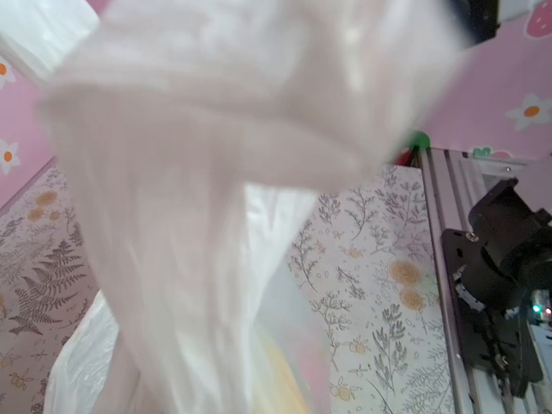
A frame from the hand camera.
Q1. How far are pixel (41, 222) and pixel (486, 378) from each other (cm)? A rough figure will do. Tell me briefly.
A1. About 65 cm, straight-line.

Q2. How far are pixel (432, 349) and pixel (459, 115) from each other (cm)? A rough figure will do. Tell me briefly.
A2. About 41 cm, straight-line.

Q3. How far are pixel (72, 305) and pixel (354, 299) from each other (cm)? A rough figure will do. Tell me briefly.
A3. About 39 cm, straight-line.

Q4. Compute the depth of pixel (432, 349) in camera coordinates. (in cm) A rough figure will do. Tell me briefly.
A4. I'd estimate 45 cm.

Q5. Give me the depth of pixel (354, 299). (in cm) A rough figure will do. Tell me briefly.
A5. 48 cm from the camera.

